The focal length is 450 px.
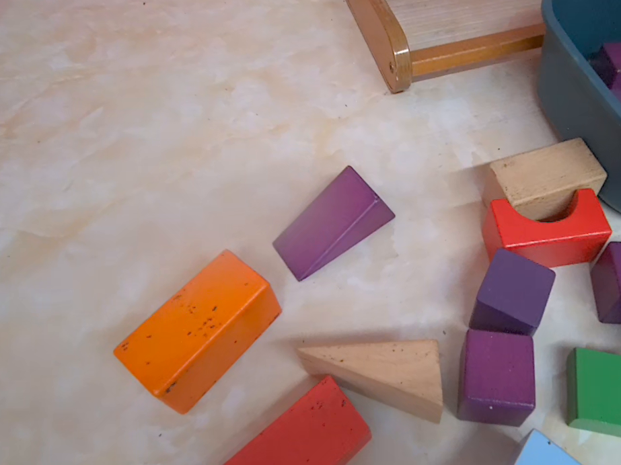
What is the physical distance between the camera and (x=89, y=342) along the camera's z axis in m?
0.250

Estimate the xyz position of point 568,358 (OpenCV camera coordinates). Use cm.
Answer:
(12.2, 5.7, 19.3)

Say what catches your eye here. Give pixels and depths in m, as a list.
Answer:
- wooden wedge [379, 375]: 0.183 m
- pale marbled table [2, 151]: 0.331 m
- green block [603, 392]: 0.172 m

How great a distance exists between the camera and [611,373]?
174mm

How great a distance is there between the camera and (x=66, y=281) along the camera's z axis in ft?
0.890

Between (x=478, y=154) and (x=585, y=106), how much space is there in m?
0.071

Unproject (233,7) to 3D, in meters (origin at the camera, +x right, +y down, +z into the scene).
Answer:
(-0.056, -0.170, 0.392)

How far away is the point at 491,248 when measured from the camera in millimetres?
225

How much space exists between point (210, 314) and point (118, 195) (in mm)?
120

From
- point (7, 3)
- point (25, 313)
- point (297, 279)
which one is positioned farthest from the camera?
point (7, 3)

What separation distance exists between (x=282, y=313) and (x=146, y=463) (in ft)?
0.258

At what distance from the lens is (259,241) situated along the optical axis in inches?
10.42

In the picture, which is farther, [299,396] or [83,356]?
[83,356]

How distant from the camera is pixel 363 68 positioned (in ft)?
1.087

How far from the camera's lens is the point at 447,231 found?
0.246m

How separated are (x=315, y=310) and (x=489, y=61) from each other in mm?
220

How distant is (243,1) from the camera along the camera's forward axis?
0.396 metres

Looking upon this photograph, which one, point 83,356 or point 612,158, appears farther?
point 83,356
